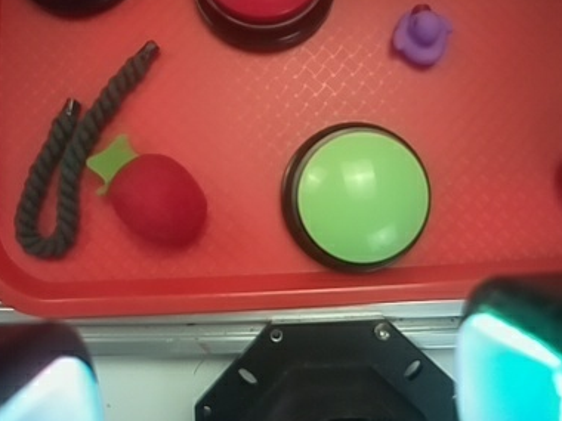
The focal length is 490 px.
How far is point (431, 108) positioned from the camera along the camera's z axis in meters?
0.296

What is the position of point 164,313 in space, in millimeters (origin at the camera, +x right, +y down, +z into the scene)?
(-67, 59, 283)

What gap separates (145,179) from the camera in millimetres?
262

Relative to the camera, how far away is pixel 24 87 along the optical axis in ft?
0.956

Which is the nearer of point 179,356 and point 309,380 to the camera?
point 309,380

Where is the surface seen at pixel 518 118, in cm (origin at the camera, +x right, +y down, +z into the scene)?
(14.8, -5.7, 29.7)

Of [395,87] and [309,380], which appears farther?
[395,87]

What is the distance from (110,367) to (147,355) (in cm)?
2.3

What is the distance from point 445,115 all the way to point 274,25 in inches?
4.65

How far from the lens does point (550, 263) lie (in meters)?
0.294

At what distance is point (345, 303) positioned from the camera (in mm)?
285

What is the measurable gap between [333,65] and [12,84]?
0.649ft

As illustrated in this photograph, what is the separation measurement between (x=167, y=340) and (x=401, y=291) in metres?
0.141

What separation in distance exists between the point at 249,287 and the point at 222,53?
0.465 feet

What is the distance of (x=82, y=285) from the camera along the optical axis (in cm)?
29.0

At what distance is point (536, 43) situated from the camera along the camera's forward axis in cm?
29.7

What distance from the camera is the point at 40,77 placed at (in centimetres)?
29.2

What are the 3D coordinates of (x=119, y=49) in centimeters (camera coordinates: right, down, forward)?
(-10.0, -9.9, 29.3)

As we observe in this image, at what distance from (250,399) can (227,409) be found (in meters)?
0.016

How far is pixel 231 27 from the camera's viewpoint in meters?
0.282
